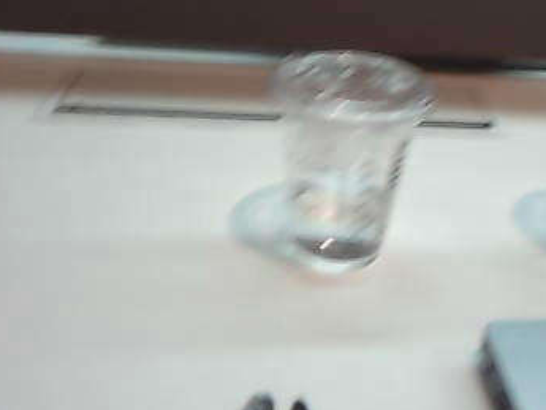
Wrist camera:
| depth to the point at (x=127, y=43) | 766 millimetres |
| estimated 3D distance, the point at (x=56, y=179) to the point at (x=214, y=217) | 123 millimetres |
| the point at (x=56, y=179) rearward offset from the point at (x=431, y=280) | 97 millimetres |
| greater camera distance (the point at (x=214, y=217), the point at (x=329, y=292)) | The point at (x=214, y=217) |
